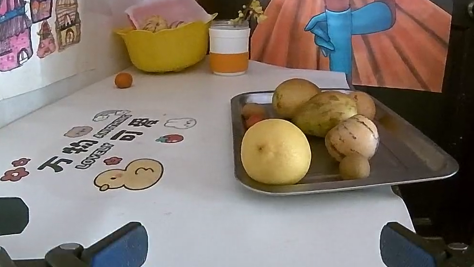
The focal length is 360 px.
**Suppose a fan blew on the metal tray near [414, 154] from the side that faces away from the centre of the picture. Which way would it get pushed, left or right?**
Left.

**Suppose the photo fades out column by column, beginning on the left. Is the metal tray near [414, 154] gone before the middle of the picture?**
No.

